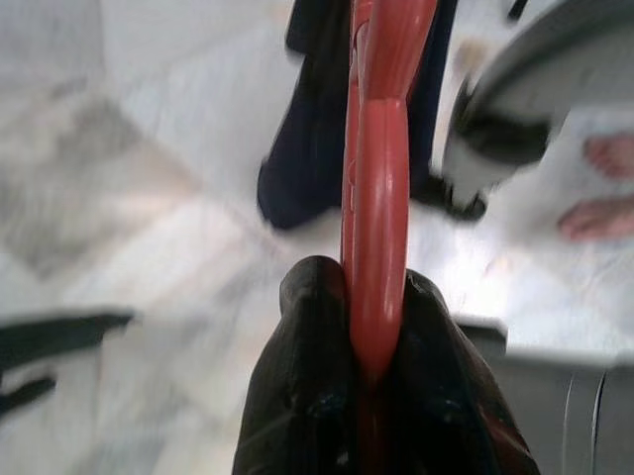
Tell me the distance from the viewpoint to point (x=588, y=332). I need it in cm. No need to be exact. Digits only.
76

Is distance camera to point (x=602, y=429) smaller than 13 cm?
no

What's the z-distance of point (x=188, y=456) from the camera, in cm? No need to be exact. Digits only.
70

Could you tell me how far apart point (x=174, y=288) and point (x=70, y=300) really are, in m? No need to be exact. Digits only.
0.19

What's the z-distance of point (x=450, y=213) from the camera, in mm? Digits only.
756

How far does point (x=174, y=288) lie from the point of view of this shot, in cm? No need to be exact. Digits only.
72

